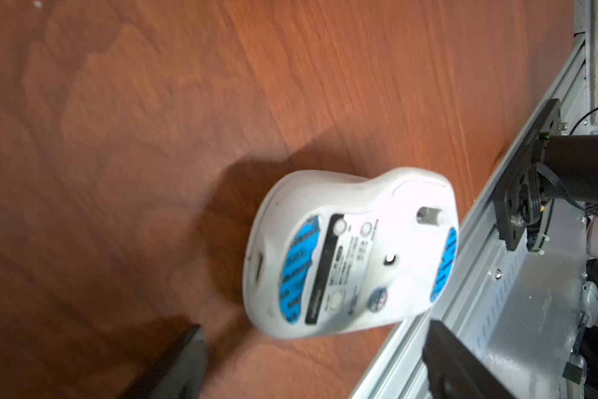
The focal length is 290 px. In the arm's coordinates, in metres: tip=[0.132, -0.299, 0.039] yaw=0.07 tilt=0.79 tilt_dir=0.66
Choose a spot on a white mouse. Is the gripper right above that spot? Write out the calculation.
White mouse: pixel (349, 251)
Spot straight below the gripper: (319, 329)
Gap right in the image: about 0.009 m
Gap up in the image: about 0.024 m
Image right, in the arm's axes = (cos(yaw), sin(yaw)) = (cos(0.07), sin(0.07)) = (0.998, 0.070)
Image up, in the arm's axes = (-sin(yaw), cos(yaw)) = (-0.070, 0.998)
Move = gap right * image right + gap up * image up = 0.009 * (0.998, 0.070) + 0.024 * (-0.070, 0.998) = (0.007, 0.025) m
Target = tip + move = (0.132, -0.299) + (0.007, 0.025) = (0.139, -0.274) m
Length of the move = sqrt(0.007^2 + 0.025^2) = 0.026 m
Lined up (within 0.02 m)? 0.026 >= 0.02, so no
